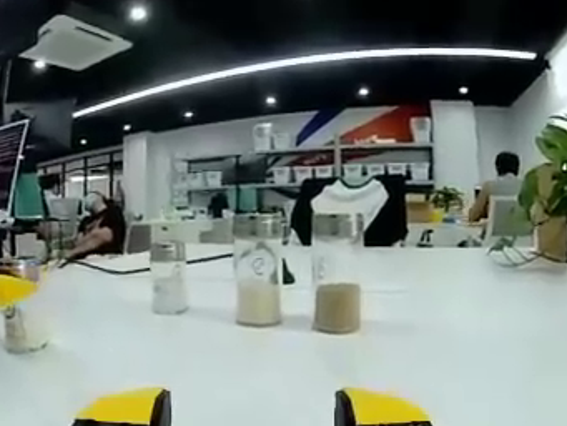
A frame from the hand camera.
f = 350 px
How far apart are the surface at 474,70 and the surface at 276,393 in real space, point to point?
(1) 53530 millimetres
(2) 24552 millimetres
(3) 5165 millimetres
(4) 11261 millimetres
3

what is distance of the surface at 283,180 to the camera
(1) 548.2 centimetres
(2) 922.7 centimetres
1

